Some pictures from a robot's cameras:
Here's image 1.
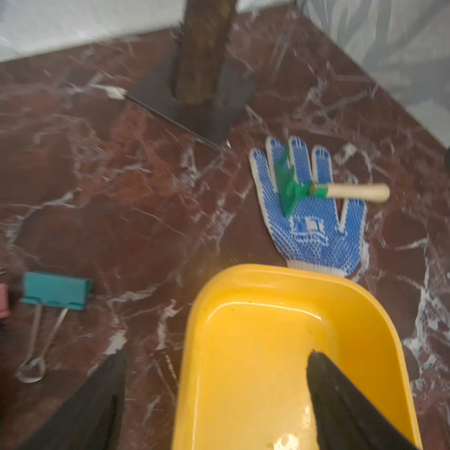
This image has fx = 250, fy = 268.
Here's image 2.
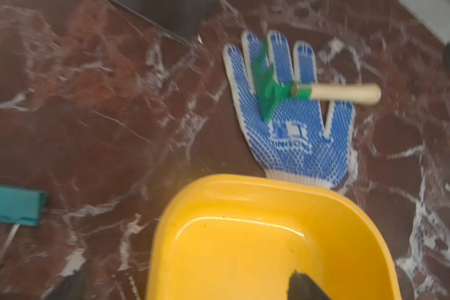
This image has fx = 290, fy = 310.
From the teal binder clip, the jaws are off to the right as seen in the photo.
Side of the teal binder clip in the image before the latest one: left.
